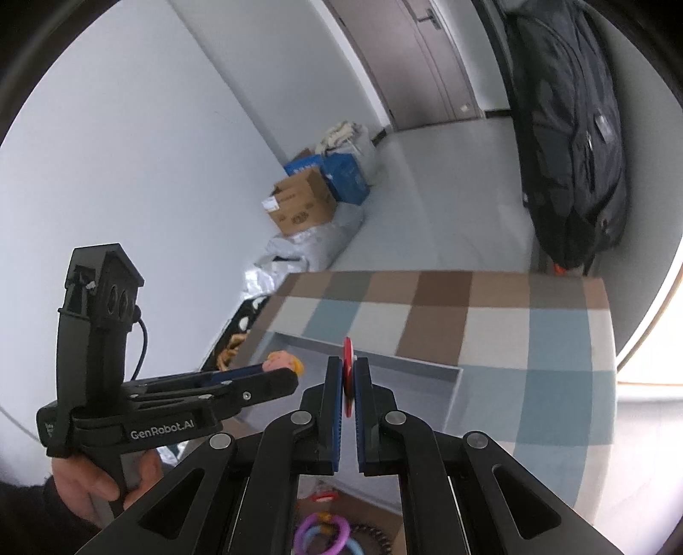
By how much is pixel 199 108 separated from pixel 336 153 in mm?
761

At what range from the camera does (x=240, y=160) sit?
1041mm

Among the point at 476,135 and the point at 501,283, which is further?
the point at 476,135

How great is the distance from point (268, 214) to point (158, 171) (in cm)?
59.5

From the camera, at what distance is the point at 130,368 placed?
0.72 m

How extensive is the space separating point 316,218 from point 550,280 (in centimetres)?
103.6

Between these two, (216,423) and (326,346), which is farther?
(326,346)

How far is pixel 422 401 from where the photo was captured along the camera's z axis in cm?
20.3

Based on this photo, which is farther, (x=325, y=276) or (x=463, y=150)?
(x=463, y=150)

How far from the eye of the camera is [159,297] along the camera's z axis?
82.8 cm

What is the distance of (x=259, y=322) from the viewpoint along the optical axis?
379 millimetres

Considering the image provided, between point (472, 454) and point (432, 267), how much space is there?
881 millimetres

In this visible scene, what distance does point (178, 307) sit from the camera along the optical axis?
2.948ft

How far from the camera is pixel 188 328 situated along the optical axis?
938 mm

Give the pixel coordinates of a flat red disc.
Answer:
[348, 375]

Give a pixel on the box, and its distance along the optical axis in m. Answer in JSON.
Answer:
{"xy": [376, 363], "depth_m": 0.202}

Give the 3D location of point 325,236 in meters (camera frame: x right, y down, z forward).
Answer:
(-0.096, -0.260, 1.106)

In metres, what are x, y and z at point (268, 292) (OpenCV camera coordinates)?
(-0.353, -0.021, 1.126)

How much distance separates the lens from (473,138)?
1.44 meters
